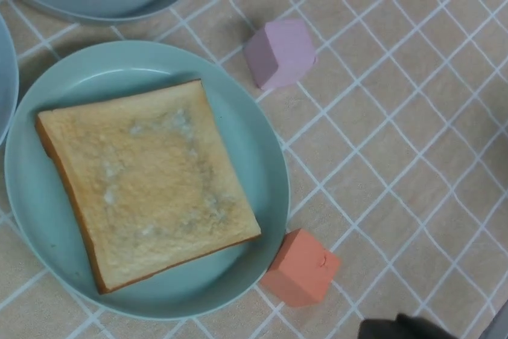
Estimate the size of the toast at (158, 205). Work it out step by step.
True size: about 11.3 cm
Edges: (117, 99), (181, 263)
Apparent size = sqrt((181 - 117)^2 + (263 - 99)^2) = 176 px
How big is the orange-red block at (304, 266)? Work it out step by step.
True size: about 4.7 cm
Edges: (284, 302), (319, 241)
Apparent size = sqrt((319 - 284)^2 + (302 - 241)^2) = 70 px
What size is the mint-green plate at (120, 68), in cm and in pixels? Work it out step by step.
True size: about 18.5 cm
Edges: (45, 71), (249, 288)
Apparent size = sqrt((249 - 45)^2 + (288 - 71)^2) = 298 px
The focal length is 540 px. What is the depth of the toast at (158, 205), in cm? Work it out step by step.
Depth = focal length * true size / apparent size = 540 * 11.3 / 176 = 34.7 cm
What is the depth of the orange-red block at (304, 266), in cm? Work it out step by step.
Depth = focal length * true size / apparent size = 540 * 4.7 / 70 = 36.3 cm
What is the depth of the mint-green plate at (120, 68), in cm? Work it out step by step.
Depth = focal length * true size / apparent size = 540 * 18.5 / 298 = 33.5 cm
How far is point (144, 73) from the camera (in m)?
0.377
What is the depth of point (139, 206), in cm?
33.4
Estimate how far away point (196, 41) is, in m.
0.405
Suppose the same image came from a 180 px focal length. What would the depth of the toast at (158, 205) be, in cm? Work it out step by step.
Depth = focal length * true size / apparent size = 180 * 11.3 / 176 = 11.6 cm
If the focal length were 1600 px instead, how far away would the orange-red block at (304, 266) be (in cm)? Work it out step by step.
Depth = focal length * true size / apparent size = 1600 * 4.7 / 70 = 107.4 cm
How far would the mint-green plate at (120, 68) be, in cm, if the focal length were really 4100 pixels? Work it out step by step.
Depth = focal length * true size / apparent size = 4100 * 18.5 / 298 = 254.5 cm
